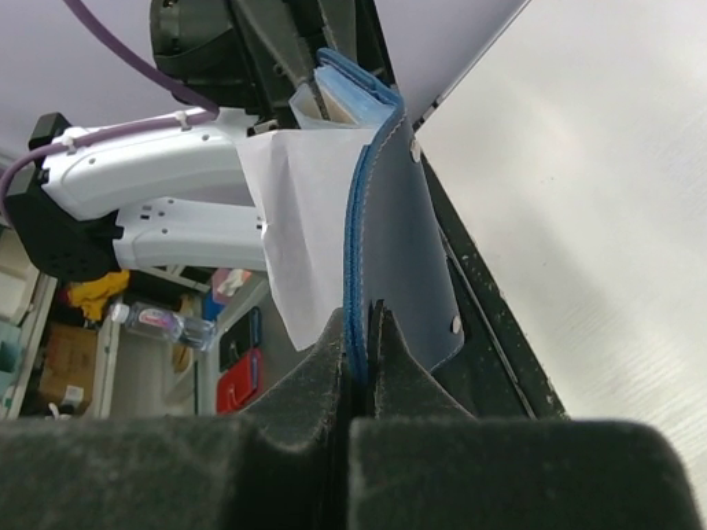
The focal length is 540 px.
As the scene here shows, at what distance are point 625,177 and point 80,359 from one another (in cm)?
239.3

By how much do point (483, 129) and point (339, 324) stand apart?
562mm

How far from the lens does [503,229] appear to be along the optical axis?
1.834 ft

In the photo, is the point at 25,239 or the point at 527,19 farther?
the point at 527,19

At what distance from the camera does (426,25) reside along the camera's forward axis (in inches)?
27.72

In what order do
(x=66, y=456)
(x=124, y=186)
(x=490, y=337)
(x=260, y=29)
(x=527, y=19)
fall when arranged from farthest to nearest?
1. (x=527, y=19)
2. (x=490, y=337)
3. (x=124, y=186)
4. (x=260, y=29)
5. (x=66, y=456)

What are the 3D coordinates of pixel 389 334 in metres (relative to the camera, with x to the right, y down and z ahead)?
(0.008, 0.015, 0.119)

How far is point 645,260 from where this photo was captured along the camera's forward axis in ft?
1.388

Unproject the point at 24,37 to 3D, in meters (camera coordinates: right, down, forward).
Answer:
(-0.384, -0.266, 0.642)

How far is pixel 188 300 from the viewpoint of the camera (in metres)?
2.878

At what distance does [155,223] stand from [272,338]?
40.7 cm

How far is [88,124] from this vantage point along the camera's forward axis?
28.63 inches

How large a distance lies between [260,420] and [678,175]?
456mm

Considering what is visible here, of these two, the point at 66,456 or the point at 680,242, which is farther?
the point at 680,242

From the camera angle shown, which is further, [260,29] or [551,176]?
[551,176]

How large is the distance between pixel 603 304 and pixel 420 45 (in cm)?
45.1

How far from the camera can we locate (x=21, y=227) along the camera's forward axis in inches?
17.97

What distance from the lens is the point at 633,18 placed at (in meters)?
0.509

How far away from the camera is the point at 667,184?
42.8 centimetres

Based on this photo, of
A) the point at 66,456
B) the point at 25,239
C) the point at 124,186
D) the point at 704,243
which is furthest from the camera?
the point at 25,239

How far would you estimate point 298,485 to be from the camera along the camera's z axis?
4.8 cm

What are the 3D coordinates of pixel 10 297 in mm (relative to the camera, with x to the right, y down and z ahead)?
(-1412, 132, 2306)

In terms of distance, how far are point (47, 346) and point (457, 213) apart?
2.205 metres
